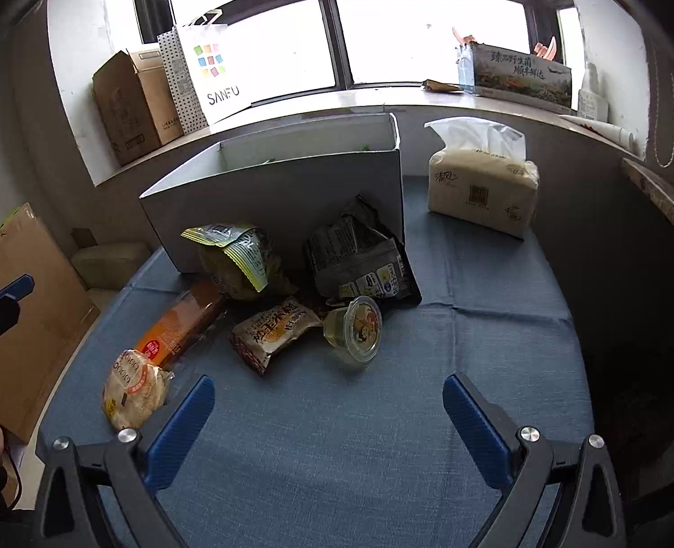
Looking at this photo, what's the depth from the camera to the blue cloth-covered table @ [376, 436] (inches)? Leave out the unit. 6.1
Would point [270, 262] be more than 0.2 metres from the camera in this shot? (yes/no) Yes.
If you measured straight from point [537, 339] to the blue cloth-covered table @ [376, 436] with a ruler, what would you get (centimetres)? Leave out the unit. 15.7
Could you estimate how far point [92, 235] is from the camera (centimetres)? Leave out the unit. 81.9
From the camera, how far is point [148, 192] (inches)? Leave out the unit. 10.6
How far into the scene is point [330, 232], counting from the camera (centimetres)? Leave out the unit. 22.3
